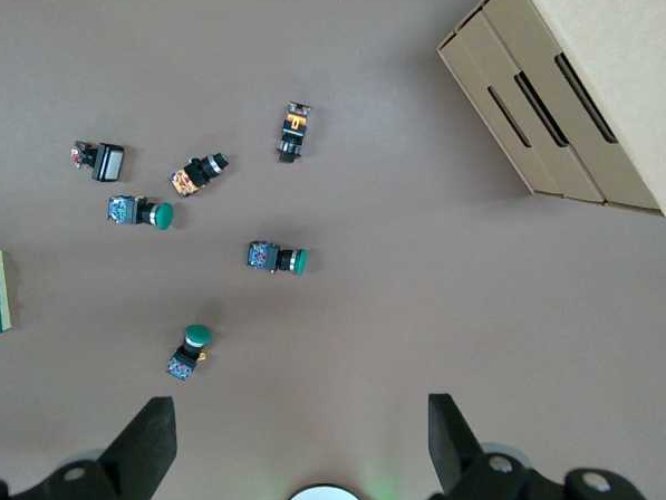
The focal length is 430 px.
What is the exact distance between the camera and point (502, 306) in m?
0.644

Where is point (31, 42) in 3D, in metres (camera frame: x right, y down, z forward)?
(-0.401, -0.276, 0.564)

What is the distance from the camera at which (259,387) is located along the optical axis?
2.195 ft

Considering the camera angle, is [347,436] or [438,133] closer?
[438,133]

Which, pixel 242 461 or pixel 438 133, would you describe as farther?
pixel 242 461

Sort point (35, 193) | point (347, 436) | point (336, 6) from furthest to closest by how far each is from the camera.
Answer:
point (347, 436)
point (35, 193)
point (336, 6)

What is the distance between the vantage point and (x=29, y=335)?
649 mm

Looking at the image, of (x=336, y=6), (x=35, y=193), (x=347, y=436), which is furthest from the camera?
(x=347, y=436)

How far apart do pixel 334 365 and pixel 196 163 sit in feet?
1.168

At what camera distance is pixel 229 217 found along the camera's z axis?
61.4 cm

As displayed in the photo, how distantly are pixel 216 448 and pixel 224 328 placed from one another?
0.670 feet

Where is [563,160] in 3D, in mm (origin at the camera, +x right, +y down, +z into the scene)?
(247, -96, 459)

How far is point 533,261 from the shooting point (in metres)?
0.630

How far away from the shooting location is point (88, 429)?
2.237ft

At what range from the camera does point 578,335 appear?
0.654 meters

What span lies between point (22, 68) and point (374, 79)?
474 millimetres

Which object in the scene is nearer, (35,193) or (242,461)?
(35,193)

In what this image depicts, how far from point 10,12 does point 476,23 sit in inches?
23.16

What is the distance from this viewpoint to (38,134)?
588 mm

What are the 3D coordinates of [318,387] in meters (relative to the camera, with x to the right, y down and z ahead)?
(-0.023, 0.213, 0.670)

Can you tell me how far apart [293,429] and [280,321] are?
180 millimetres

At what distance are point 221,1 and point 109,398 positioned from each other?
1.986 ft

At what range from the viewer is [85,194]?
1.988 ft
